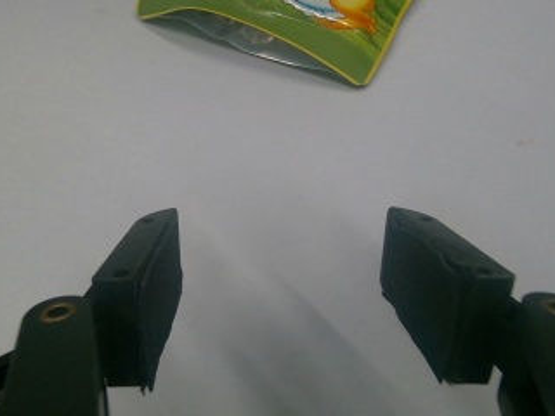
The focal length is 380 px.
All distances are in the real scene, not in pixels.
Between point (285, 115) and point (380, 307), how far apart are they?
100 millimetres

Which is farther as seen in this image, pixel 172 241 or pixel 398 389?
pixel 398 389

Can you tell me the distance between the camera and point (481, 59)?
0.706ft

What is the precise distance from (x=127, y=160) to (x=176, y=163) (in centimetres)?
2.2

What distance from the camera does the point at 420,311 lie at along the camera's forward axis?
8.4cm

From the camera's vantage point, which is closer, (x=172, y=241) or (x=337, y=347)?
(x=172, y=241)

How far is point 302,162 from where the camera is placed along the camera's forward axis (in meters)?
0.169

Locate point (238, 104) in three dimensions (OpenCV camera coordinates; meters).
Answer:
(-0.020, -0.051, 0.187)

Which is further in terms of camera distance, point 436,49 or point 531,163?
point 436,49

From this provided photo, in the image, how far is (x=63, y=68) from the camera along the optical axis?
0.197 meters

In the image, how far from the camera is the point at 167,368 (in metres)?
0.119

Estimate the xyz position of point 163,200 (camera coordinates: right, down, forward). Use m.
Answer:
(-0.047, -0.003, 0.154)

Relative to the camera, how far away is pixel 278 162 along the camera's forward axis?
168 mm

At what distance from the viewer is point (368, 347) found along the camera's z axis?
0.127 metres

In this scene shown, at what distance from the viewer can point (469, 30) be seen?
0.756 feet

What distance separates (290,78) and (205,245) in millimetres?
105

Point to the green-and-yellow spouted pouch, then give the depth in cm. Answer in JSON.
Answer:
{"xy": [290, 30], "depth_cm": 19.0}
